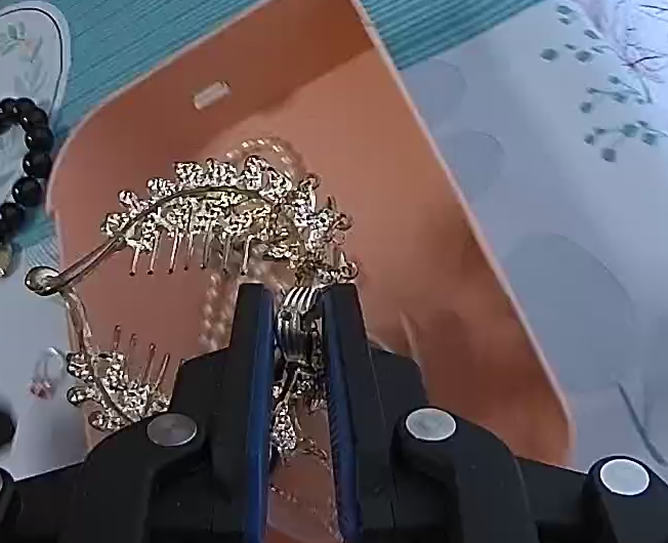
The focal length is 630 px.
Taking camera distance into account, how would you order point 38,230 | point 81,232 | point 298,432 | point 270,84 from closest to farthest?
point 298,432 < point 81,232 < point 270,84 < point 38,230

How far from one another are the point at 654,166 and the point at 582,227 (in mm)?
32

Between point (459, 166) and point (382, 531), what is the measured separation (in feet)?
0.51

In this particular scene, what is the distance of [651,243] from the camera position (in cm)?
17.6

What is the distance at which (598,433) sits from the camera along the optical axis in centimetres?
16.6

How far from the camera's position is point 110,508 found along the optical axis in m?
0.07

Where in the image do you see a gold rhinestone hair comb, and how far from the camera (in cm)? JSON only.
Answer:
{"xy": [224, 213], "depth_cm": 14.3}

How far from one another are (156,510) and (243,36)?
0.18 meters

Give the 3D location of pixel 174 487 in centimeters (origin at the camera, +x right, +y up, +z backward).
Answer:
(-2.0, -2.9, -7.8)

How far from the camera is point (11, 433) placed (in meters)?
0.17

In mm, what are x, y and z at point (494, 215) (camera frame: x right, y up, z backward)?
(52, 17, -199)

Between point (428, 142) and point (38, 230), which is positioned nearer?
point (428, 142)

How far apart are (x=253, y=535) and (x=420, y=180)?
15.7cm

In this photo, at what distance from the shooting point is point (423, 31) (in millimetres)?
232

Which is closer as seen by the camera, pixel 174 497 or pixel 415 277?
pixel 174 497

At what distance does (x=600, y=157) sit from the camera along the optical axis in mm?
190

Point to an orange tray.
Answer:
[367,74]

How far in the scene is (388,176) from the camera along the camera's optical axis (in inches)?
8.54

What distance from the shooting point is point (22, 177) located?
0.930ft
